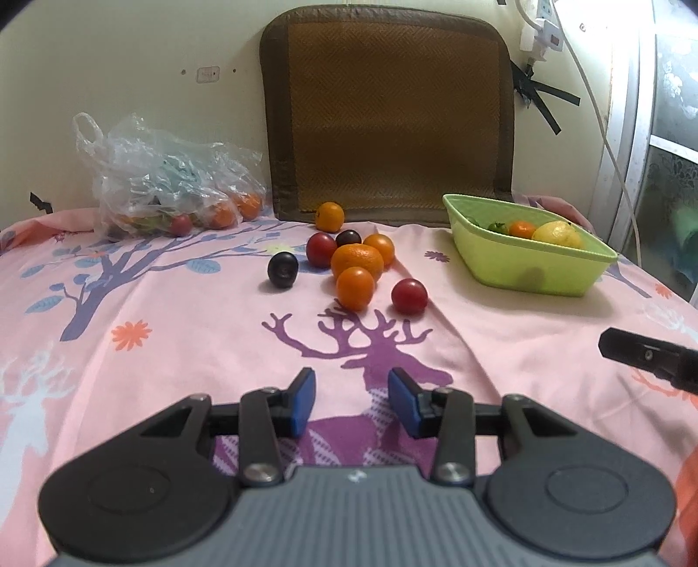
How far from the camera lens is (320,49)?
0.335m

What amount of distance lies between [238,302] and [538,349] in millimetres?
216

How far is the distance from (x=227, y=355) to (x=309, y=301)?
0.251 ft

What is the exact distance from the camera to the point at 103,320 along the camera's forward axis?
0.187 m

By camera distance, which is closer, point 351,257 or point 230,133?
point 351,257

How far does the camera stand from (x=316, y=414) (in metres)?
0.149

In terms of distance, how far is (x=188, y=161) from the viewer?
0.356 metres

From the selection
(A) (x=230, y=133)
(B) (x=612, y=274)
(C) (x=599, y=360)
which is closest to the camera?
(C) (x=599, y=360)

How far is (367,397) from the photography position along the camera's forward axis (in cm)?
16.0

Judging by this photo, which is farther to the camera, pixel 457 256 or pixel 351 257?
pixel 457 256

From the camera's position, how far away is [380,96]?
38.3 cm

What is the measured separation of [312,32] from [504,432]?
47.0cm

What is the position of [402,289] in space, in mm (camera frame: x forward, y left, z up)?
(220, -31, 7)

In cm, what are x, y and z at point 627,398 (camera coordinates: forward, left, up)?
(15.5, -18.4, -6.8)

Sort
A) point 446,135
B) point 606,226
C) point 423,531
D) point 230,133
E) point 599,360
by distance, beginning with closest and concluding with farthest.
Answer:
point 423,531, point 599,360, point 230,133, point 446,135, point 606,226

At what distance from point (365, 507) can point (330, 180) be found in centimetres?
44.1

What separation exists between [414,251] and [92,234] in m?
0.446

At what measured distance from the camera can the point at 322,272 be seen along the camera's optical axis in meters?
0.274

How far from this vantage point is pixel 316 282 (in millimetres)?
257

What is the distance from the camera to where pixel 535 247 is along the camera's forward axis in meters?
0.230

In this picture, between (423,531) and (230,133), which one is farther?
(230,133)

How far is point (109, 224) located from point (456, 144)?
1.624 feet

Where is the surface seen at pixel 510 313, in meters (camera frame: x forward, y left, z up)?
(0.234, -0.120, -0.011)
